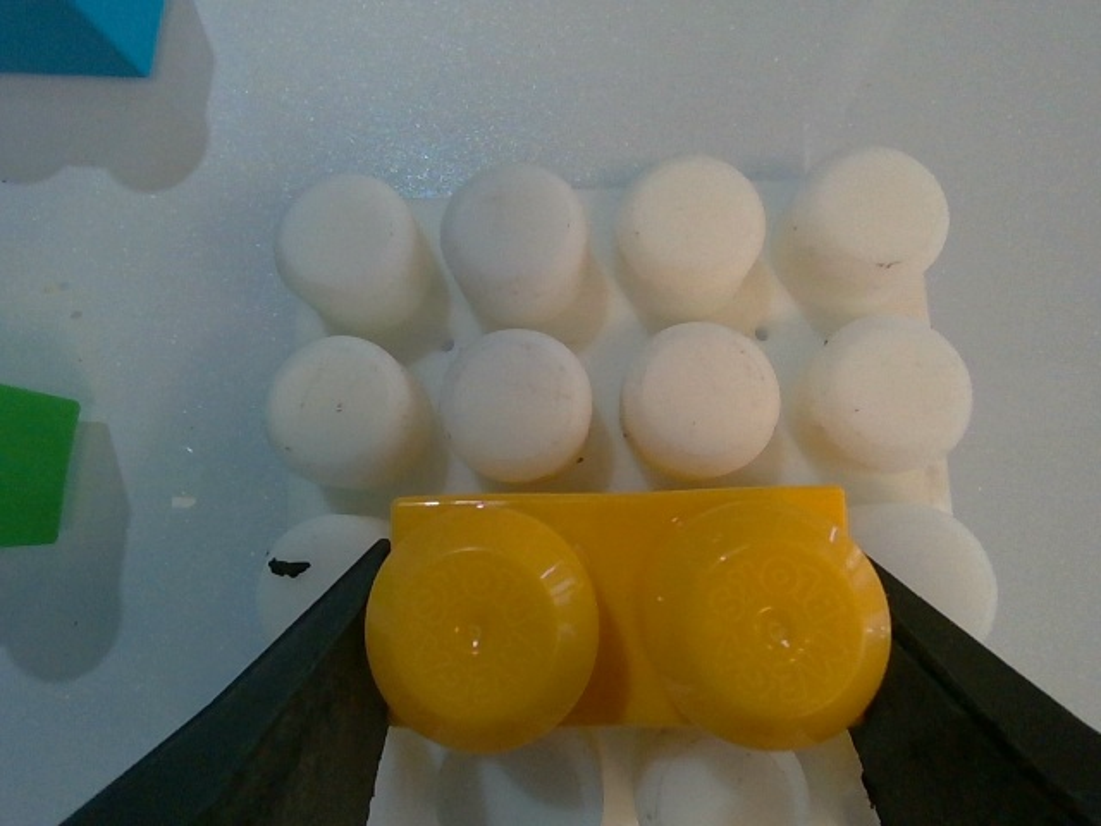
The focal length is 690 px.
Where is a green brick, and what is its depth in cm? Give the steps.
Pixel: (33, 465)
Edges: (40, 393), (40, 544)
Apparent span = 544 - 393 = 151 px
Real span ≈ 3.1 cm
Depth = focal length * real span / apparent span = 690 * 3.1 / 151 = 14.2 cm
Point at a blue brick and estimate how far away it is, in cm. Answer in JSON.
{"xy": [79, 33], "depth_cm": 14.7}
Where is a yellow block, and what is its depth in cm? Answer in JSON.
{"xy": [628, 628], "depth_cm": 8.6}
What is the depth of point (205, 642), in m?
0.142
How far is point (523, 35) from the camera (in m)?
0.158
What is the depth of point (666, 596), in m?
0.075
